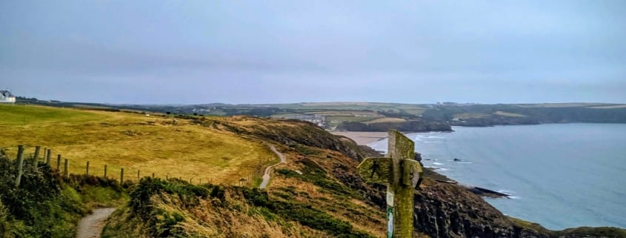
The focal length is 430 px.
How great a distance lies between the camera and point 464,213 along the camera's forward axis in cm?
4831

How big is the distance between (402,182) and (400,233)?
62 cm

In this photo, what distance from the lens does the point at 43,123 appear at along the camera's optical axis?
46906 millimetres

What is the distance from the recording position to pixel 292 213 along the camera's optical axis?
21.4m

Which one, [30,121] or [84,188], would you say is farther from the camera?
[30,121]

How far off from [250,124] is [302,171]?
1448 inches

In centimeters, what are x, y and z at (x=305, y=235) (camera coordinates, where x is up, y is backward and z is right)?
(-479, -1772, -30)

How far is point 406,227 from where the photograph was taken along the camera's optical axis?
209 inches

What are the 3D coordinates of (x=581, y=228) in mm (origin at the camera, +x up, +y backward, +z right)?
(-12581, -49406, 30857)

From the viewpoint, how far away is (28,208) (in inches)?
471

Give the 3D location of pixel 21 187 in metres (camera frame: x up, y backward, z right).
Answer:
(-2.09, -13.18, -8.91)

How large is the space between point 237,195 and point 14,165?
8552 mm

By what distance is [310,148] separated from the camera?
60.4 metres

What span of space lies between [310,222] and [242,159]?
23360 millimetres

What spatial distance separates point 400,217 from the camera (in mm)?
5309

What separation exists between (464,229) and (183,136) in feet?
109

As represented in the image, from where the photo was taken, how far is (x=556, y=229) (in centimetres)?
5500

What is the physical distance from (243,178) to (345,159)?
88.9 ft

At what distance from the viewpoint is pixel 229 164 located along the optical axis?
129ft

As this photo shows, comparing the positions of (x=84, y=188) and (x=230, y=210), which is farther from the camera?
(x=84, y=188)

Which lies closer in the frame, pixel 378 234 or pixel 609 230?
pixel 378 234

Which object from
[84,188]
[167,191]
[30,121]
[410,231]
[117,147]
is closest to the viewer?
[410,231]

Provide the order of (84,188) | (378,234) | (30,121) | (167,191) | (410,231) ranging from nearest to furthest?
(410,231) → (167,191) → (84,188) → (378,234) → (30,121)
